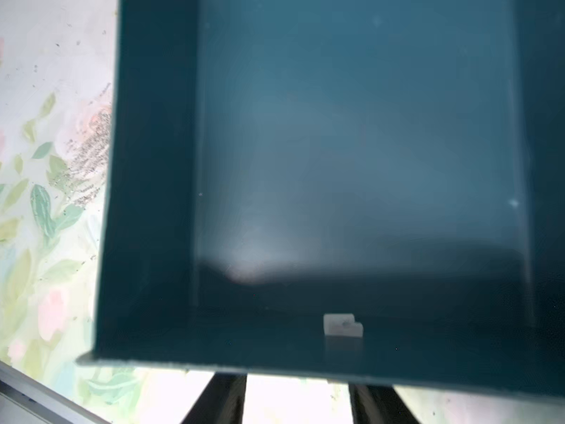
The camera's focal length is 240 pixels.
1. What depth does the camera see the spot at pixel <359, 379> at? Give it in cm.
7.0
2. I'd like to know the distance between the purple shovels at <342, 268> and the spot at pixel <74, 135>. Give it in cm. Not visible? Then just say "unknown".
unknown
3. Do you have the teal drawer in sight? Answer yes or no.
Yes.
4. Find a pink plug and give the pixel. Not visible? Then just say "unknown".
unknown
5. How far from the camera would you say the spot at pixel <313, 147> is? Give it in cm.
12.9
